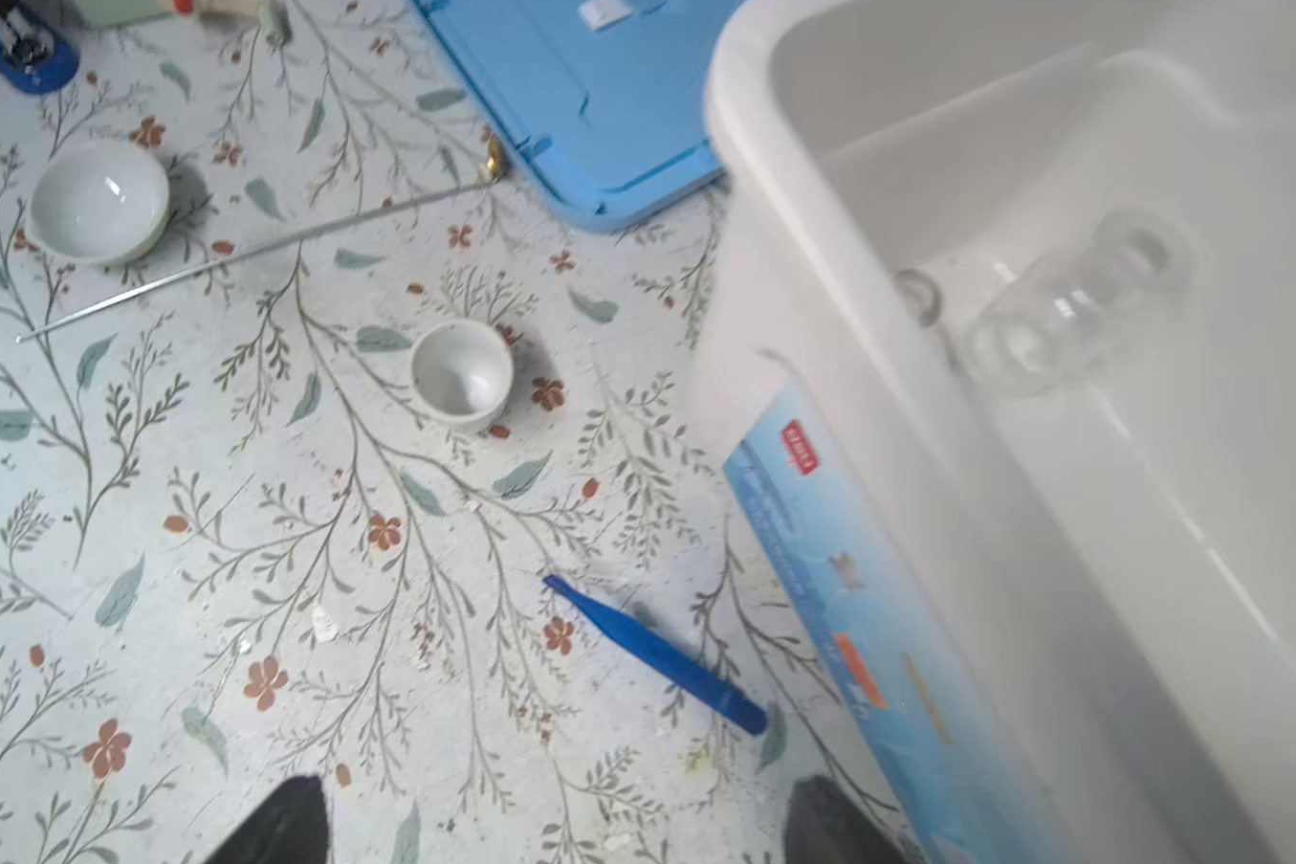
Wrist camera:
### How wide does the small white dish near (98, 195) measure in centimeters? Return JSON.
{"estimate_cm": 6.3}

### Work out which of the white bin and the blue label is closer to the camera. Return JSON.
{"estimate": "blue label"}

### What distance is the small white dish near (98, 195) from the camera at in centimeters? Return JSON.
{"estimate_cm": 31.8}

